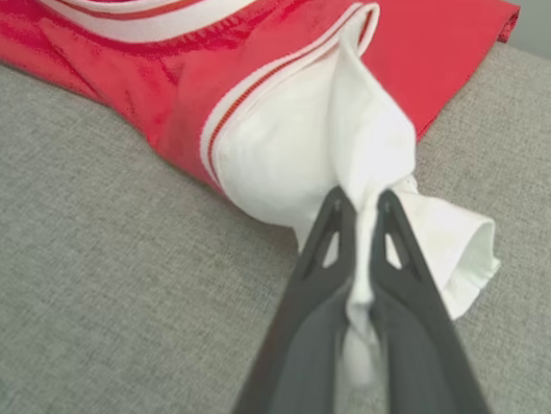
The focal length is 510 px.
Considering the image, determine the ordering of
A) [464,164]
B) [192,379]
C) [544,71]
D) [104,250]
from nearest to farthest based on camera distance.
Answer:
[192,379], [104,250], [464,164], [544,71]

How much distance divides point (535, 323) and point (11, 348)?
0.18 meters

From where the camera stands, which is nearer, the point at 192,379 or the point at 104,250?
the point at 192,379

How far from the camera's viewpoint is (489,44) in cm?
27.2

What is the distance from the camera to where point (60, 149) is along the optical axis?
225mm

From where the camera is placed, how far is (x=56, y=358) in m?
0.18

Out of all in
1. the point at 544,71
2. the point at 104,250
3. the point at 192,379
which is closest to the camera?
the point at 192,379

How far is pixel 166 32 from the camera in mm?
220

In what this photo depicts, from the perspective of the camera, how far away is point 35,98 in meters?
0.24

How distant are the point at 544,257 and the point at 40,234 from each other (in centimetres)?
19.9

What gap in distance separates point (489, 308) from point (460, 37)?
6.27 inches

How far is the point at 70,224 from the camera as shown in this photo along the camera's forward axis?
0.21 m

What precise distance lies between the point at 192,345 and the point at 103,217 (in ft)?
0.20

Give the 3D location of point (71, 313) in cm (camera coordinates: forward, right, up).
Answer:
(19.1, -7.0, -3.6)

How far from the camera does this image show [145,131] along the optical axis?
0.22 m

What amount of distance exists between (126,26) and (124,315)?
12.1 cm

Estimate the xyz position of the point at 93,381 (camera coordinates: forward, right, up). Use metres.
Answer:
(0.181, -0.059, -0.056)

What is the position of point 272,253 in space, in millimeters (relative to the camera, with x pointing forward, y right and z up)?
(201, -1, -18)

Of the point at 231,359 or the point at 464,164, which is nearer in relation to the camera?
the point at 231,359

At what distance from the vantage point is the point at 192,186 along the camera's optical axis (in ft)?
0.71

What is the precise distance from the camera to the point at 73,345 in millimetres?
186

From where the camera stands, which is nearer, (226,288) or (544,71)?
(226,288)

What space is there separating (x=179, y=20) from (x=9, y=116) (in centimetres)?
8.6
